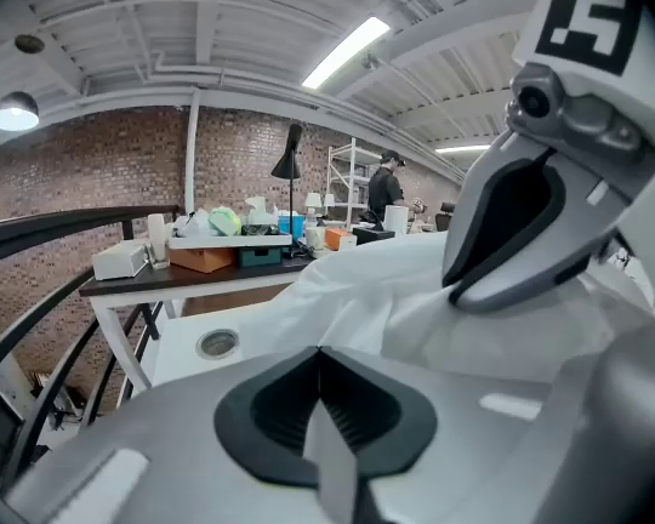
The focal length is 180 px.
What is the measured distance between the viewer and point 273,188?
254.1cm

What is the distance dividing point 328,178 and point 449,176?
463.4 centimetres

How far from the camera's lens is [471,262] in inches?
3.73

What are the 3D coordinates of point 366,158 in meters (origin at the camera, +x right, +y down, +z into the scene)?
(0.675, -1.717, 2.793)

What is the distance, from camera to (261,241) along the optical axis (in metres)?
0.540

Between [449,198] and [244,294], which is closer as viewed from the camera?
[244,294]

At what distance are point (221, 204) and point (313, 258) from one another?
219.3cm

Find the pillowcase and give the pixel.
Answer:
(369, 296)

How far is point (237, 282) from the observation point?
531 mm

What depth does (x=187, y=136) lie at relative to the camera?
5.634 ft

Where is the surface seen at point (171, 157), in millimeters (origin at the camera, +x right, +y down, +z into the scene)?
(-1981, -1358, 1688)

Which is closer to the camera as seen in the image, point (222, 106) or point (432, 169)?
point (222, 106)

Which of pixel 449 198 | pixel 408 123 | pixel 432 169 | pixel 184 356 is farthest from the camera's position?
pixel 449 198

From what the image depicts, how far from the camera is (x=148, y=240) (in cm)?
51.6

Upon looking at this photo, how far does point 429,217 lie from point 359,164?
307.8cm

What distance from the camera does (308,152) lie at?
8.780 feet

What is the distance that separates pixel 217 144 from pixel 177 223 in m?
2.294

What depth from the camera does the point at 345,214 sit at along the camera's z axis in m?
3.273
